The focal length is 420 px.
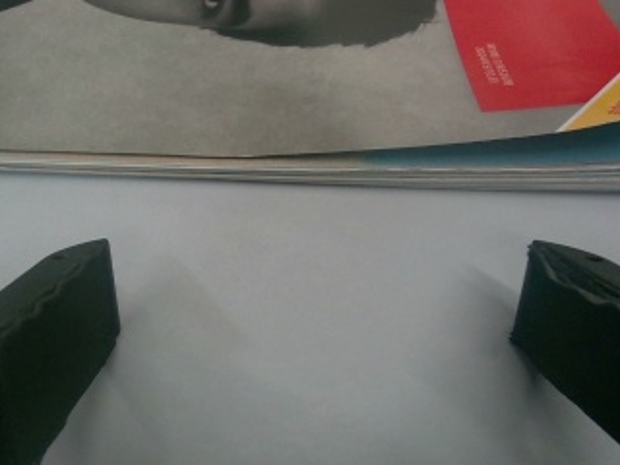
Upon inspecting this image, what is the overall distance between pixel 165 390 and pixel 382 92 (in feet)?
0.339

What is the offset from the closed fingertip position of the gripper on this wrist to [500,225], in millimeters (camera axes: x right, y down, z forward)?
(49, -8, 1)

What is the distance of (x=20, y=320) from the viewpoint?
0.057 metres

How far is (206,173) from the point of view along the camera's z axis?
0.377 feet

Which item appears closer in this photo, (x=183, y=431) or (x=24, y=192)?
(x=183, y=431)

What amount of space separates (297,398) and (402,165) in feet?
0.220

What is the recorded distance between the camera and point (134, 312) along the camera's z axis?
8.8cm

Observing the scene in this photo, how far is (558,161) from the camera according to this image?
12.1 cm

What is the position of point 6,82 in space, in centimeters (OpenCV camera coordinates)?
(-9.6, -4.8, 12.5)

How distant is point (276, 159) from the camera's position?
4.63 inches

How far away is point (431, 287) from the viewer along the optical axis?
10.4 cm

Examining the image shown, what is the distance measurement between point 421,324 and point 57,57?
0.138m

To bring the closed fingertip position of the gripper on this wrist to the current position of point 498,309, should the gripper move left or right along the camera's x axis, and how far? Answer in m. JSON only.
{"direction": "right", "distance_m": 0.044}

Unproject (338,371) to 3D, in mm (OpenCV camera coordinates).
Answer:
(6, 31, 94)

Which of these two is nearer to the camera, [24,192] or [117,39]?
[24,192]

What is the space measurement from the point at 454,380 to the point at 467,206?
4.6 centimetres

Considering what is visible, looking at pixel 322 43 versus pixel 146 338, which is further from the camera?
pixel 322 43

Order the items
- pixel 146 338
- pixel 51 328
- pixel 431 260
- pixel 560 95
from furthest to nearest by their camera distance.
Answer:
pixel 560 95 > pixel 431 260 > pixel 146 338 > pixel 51 328

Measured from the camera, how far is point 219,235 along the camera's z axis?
10.8cm

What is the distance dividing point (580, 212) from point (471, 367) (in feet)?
0.177

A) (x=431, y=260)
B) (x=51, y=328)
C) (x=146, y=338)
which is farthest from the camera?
(x=431, y=260)

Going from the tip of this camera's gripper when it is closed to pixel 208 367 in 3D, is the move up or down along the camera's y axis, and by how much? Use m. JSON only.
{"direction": "down", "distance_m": 0.024}

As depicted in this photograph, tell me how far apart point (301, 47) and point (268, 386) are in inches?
4.15

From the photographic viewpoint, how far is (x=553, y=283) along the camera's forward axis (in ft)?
0.250

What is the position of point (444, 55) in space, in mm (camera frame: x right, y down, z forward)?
(43, -58, 140)

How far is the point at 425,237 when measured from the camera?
111 mm

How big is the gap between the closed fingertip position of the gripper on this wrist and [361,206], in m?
0.019
